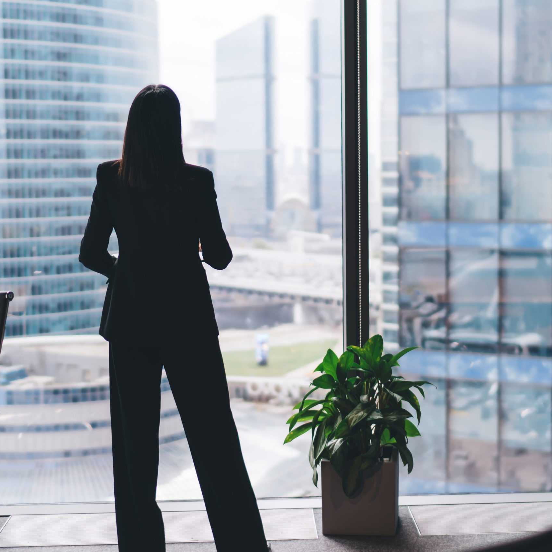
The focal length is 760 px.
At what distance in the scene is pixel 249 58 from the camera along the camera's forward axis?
3032mm

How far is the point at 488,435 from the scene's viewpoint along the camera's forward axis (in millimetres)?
3268

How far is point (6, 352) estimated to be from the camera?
3109mm

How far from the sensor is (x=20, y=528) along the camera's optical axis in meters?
2.92

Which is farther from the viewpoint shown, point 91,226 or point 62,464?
point 62,464

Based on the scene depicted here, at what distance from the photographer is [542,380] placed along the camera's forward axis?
3.27 meters

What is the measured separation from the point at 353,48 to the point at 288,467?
177 centimetres

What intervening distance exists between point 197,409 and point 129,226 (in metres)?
0.66

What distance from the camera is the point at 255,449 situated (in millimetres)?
3205

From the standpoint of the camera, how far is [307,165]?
3.10m

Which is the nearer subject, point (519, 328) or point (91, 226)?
point (91, 226)

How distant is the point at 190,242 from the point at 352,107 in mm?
1004

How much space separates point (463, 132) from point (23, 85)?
1810mm

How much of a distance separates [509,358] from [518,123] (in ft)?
3.25

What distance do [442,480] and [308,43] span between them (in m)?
1.92

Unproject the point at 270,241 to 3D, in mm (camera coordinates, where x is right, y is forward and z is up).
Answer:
(-22, 3126, 143)

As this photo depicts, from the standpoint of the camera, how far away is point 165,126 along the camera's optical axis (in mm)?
2419

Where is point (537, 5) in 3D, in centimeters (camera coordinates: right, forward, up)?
(106, 310, 110)

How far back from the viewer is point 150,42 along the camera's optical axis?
3021 mm

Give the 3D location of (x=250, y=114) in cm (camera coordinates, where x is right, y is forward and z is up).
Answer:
(-10, 305, 65)
